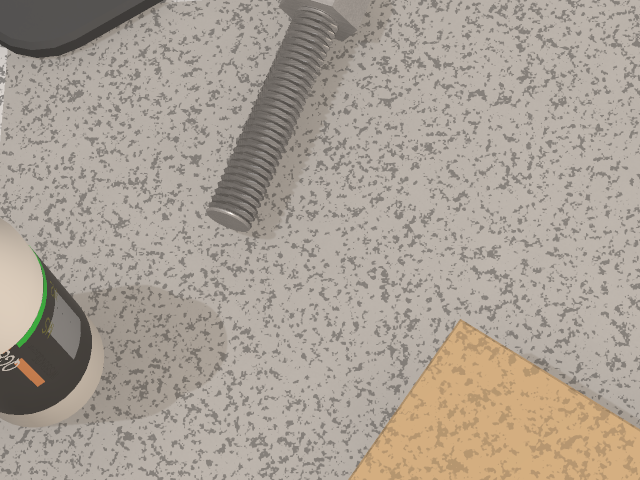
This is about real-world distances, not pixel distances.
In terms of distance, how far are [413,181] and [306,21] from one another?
0.06m

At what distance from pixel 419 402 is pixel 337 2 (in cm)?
14.5

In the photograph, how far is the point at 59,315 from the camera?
0.55 meters

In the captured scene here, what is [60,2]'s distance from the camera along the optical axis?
2.101ft

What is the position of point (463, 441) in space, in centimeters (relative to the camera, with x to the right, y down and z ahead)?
(4.1, 5.8, 53.1)

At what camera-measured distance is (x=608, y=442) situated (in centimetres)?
52.5

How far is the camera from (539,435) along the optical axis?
0.53 m

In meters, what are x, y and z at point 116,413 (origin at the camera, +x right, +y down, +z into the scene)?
(-0.065, 0.055, 0.594)

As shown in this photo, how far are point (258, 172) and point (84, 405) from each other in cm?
9.3

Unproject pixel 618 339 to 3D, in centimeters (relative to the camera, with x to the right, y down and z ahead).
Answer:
(9.2, 3.1, 57.7)

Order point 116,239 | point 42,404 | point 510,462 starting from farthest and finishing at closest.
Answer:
point 116,239, point 42,404, point 510,462

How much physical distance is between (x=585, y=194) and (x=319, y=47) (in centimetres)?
9.9

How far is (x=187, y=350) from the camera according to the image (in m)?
0.60

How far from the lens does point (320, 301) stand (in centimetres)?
59.7

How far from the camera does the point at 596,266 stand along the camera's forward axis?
587 mm

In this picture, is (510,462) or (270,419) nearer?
(510,462)

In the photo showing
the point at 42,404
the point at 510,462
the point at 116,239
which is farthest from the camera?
the point at 116,239

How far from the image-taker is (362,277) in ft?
1.96

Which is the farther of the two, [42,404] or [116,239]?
[116,239]

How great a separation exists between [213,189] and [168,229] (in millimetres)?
20

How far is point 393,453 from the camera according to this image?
1.749 ft

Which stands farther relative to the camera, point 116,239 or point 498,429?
point 116,239

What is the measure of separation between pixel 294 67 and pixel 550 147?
87 millimetres
